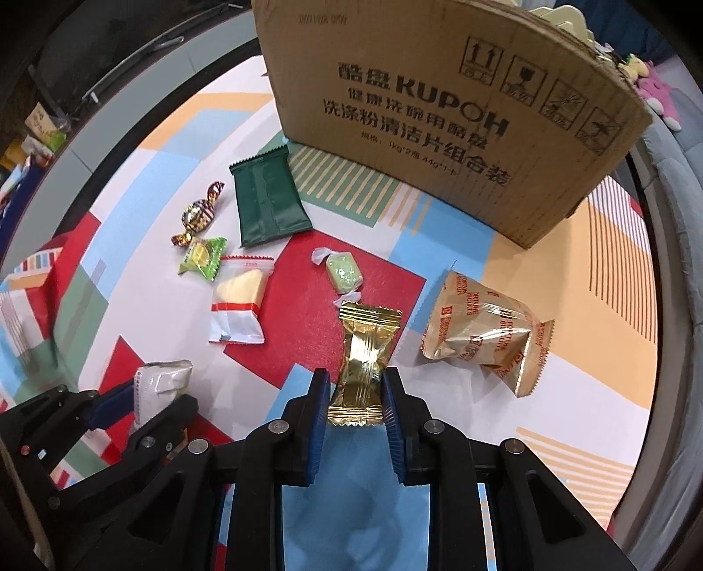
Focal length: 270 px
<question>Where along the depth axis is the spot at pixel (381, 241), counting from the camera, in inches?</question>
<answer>~7.2 inches.</answer>
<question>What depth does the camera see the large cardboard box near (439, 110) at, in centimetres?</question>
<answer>~11.7 centimetres.</answer>
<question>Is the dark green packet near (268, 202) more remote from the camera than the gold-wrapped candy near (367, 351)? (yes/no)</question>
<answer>Yes.</answer>
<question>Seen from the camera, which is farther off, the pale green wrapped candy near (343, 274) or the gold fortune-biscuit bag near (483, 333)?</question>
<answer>The pale green wrapped candy.</answer>
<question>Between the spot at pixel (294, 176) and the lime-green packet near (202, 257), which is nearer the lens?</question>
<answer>The lime-green packet near (202, 257).</answer>
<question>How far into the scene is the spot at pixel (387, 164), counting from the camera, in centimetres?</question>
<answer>~18.6 centimetres.</answer>
